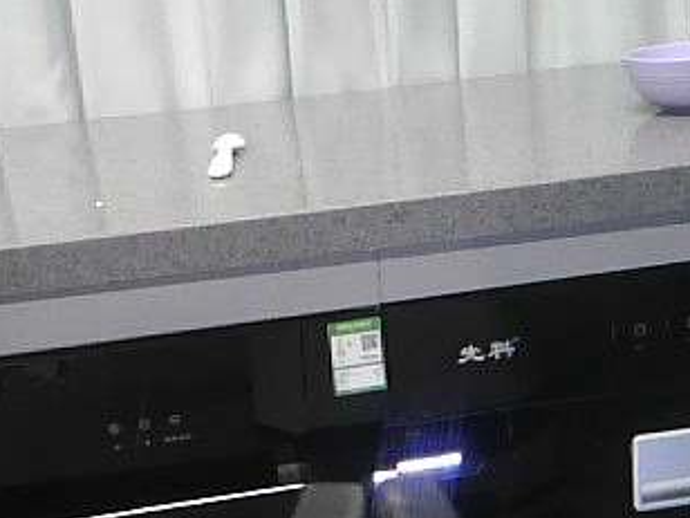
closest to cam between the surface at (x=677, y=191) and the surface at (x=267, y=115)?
The surface at (x=677, y=191)
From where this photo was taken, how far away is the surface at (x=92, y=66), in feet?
About 4.7 feet
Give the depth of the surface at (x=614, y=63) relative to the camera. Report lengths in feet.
About 4.9 feet
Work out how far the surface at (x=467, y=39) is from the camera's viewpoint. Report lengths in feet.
About 4.8 feet
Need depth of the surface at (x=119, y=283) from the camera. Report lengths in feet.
About 2.8 feet
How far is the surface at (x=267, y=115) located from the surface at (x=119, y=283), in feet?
About 1.8 feet
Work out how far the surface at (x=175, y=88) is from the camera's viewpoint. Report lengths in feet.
About 4.8 feet
